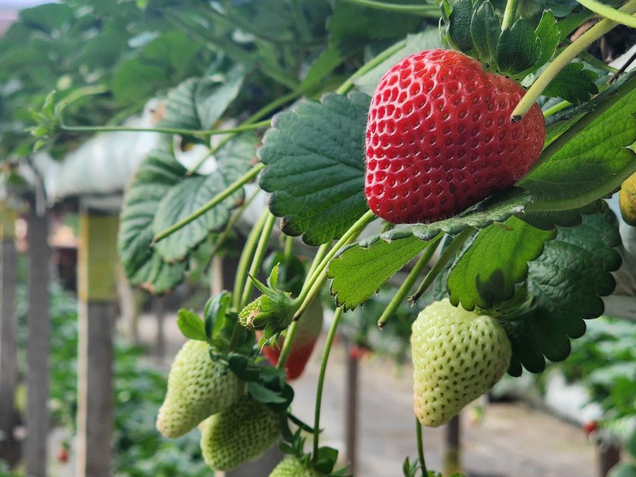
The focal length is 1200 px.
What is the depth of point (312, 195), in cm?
33.2
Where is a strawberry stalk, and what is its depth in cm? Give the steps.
Location: (323, 378)
Opposite edges: (313, 461), (338, 307)
Apparent size = √((338 - 313)² + (461 - 307)²) = 156 px
Physical size ≈ 4.9 cm
Depth = focal length × physical size / apparent size = 1200 × 4.9 / 156 = 37.7 cm
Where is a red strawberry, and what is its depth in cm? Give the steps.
Location: (444, 138)
Opposite edges: (364, 194), (519, 85)
Apparent size = √((519 - 364)² + (194 - 85)²) = 189 px
Physical size ≈ 4.5 cm
Depth = focal length × physical size / apparent size = 1200 × 4.5 / 189 = 28.6 cm
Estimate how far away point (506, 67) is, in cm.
28.5
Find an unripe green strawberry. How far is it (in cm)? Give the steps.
Location: (454, 360)
Opposite edges: (431, 425), (473, 313)
Apparent size = √((473 - 431)² + (425 - 313)²) = 120 px
Physical size ≈ 3.4 cm
Depth = focal length × physical size / apparent size = 1200 × 3.4 / 120 = 34.0 cm
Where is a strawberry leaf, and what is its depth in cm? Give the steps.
Location: (562, 292)
Opposite edges: (513, 374), (610, 210)
Apparent size = √((610 - 513)² + (374 - 210)²) = 191 px
Physical size ≈ 5.6 cm
Depth = focal length × physical size / apparent size = 1200 × 5.6 / 191 = 35.2 cm
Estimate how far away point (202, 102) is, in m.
0.525
